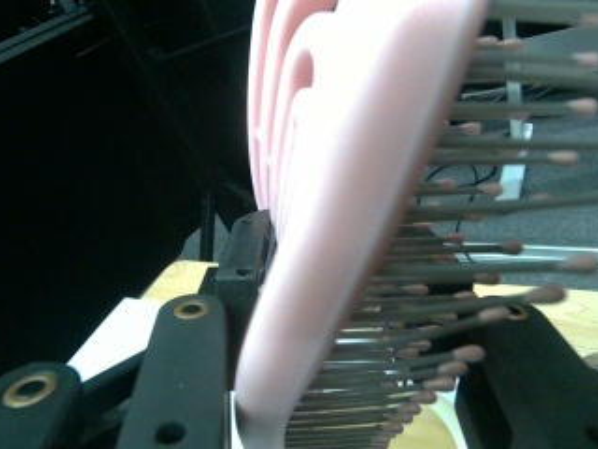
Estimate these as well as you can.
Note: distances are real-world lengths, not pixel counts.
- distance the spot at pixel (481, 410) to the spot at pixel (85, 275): 1275 millimetres
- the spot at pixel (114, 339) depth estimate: 506 millimetres
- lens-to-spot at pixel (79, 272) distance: 1140 millimetres
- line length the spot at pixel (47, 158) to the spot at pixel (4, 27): 334 millimetres
